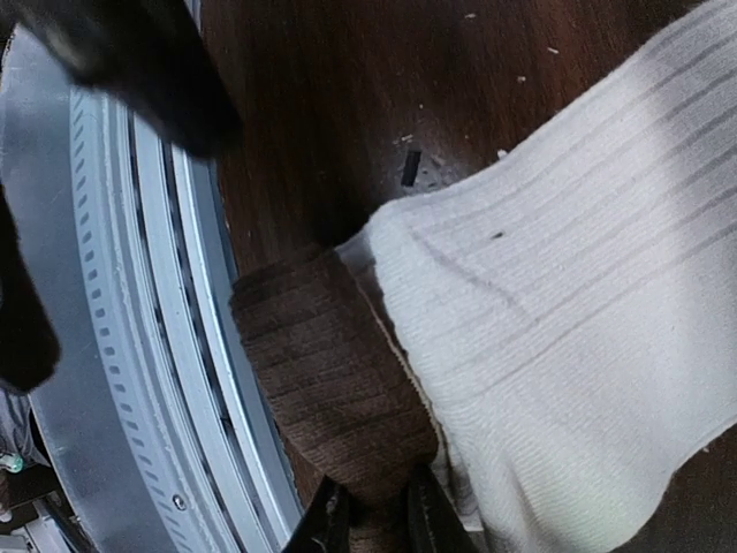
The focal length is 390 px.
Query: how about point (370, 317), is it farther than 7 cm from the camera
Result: Yes.
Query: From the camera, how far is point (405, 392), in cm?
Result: 8.3 cm.
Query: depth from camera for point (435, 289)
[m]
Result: 0.079 m.
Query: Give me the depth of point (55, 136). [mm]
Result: 201 mm.
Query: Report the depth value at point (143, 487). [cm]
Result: 19.9 cm.
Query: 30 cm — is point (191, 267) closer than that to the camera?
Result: Yes.
